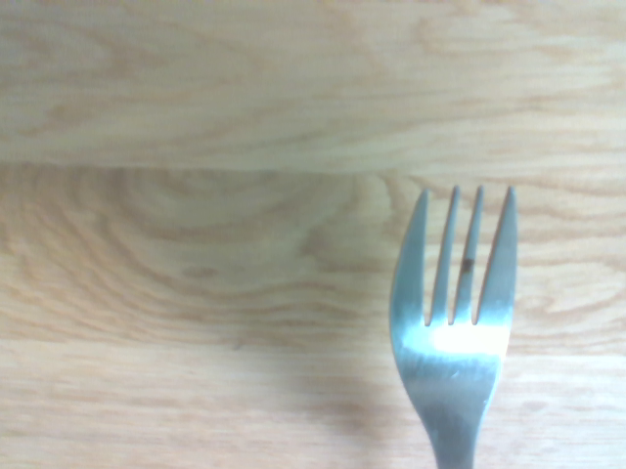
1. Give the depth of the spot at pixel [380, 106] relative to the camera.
roughly 17.1 cm
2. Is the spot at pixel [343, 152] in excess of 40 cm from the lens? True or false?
false
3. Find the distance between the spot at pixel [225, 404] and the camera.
roughly 17.0 cm
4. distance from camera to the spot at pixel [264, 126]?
roughly 17.1 cm
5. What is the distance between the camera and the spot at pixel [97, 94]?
roughly 17.3 cm
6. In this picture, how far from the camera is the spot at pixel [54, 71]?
roughly 17.3 cm
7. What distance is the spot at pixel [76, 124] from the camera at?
roughly 17.2 cm
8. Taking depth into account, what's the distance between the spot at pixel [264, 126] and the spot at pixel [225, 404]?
roughly 8.1 cm
